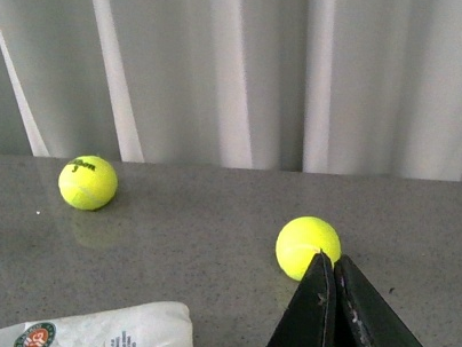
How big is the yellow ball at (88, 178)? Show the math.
True size ≈ 6.7 cm
Opposite edges: (88, 156), (88, 210)
Size in pixels = 210 - 156 = 54 px
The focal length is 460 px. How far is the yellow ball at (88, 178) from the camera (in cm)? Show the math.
Distance from the camera = focal length * true size / size in pixels = 460 * 6.7 / 54 = 57.1 cm
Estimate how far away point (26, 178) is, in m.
0.651
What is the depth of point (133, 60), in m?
0.600
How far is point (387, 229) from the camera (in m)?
0.561
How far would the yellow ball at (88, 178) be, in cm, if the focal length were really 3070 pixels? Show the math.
Distance from the camera = focal length * true size / size in pixels = 3070 * 6.7 / 54 = 380.9 cm
